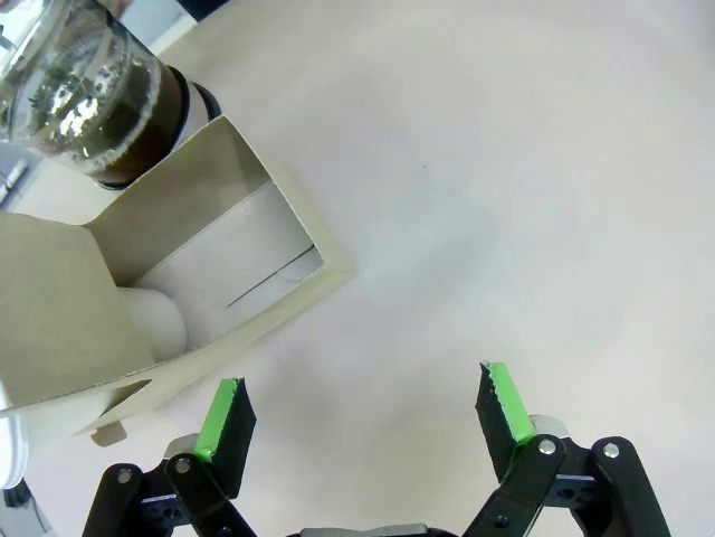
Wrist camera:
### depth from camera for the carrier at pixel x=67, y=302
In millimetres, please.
140mm

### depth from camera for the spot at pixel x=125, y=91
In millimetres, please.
163mm

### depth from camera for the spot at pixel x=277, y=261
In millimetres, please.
256mm

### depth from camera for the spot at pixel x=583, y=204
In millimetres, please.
229mm

